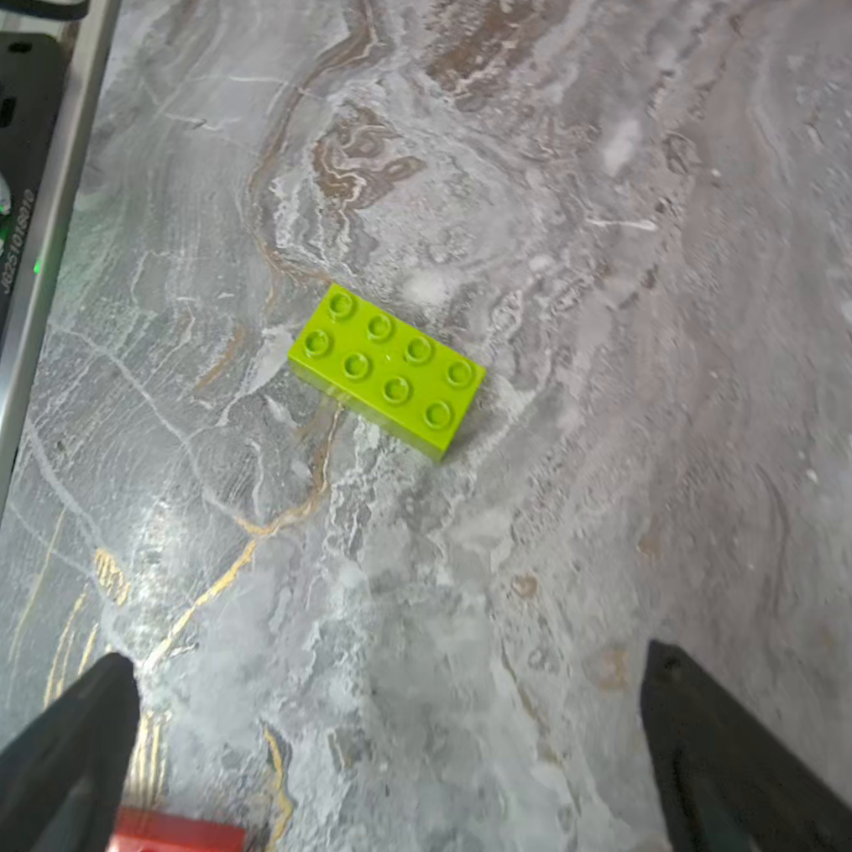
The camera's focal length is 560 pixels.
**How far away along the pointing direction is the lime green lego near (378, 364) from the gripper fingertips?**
I'd say 4.4 in.

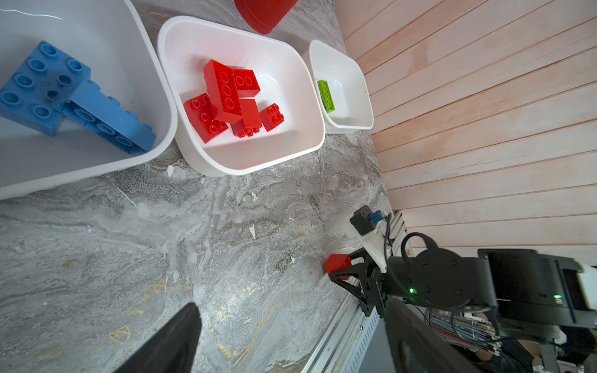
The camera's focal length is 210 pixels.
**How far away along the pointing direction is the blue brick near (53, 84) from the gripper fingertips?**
I'd say 5.0 in.

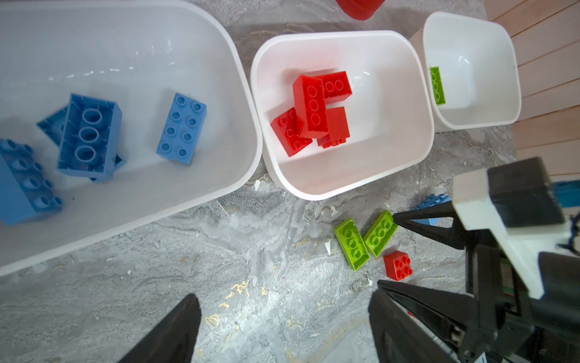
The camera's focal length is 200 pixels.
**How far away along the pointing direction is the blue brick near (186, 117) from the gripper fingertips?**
I'd say 6.2 in.

